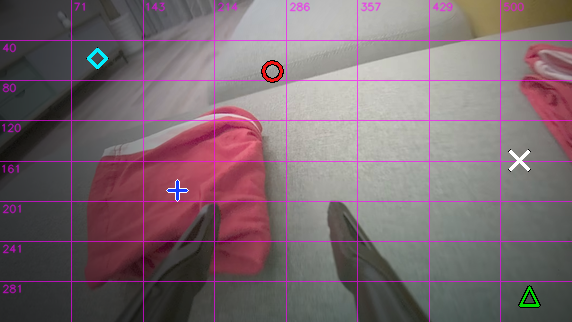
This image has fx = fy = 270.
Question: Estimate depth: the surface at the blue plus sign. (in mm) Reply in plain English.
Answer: The surface at the blue plus sign sits about 208 millimeters away.

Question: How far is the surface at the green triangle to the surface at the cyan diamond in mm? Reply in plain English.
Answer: roughly 3305 millimeters

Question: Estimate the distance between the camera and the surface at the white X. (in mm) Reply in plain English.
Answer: Around 187 millimeters.

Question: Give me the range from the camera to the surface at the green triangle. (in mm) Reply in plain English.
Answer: That's 130 millimeters.

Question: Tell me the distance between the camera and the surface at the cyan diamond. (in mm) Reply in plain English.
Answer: About 2570 millimeters.

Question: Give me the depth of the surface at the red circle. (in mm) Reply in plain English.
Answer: That's 589 millimeters.

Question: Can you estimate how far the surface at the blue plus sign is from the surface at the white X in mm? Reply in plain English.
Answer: I'd say 247 millimeters.

